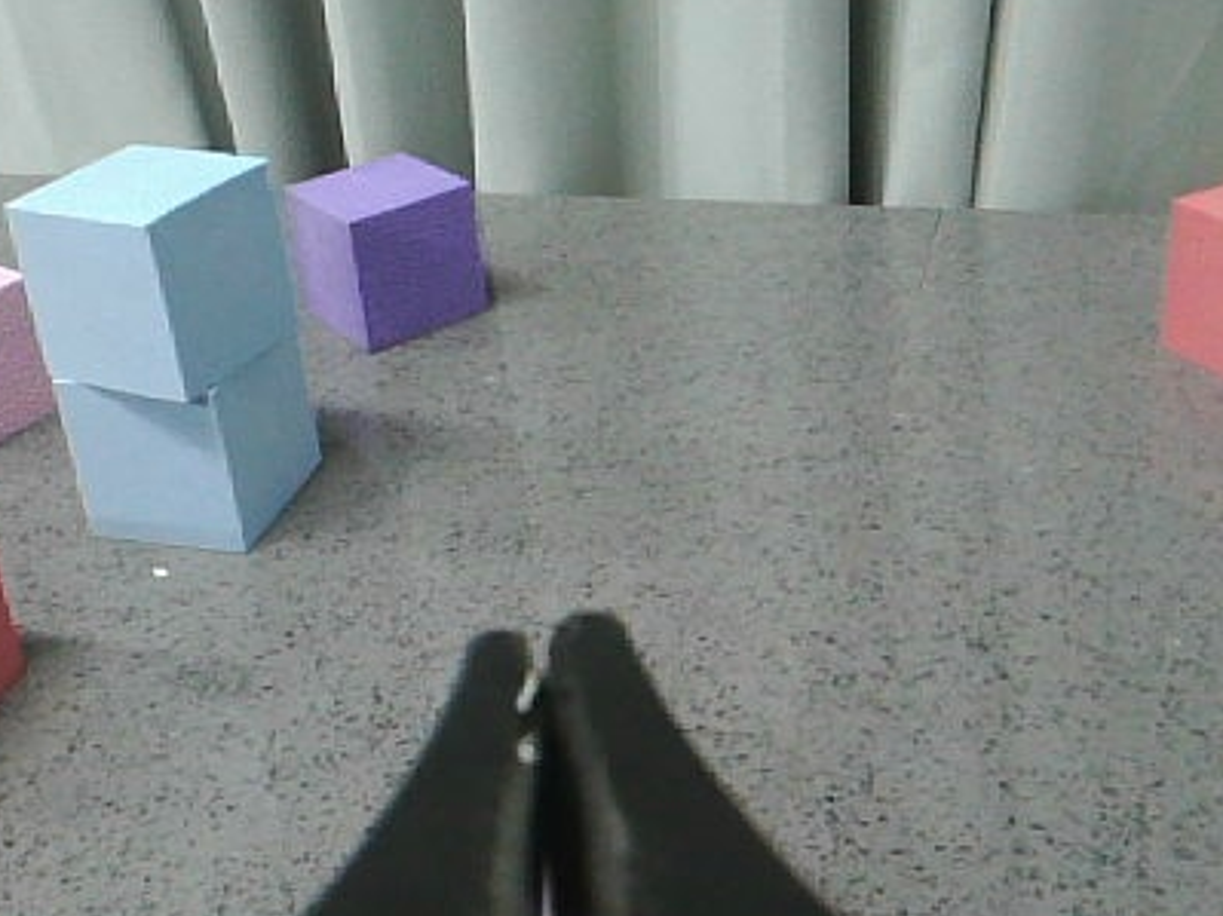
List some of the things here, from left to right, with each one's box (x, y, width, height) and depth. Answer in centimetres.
light blue cube: [6, 147, 291, 254], 45.3 cm
light blue cube: [55, 337, 267, 214], 49.3 cm

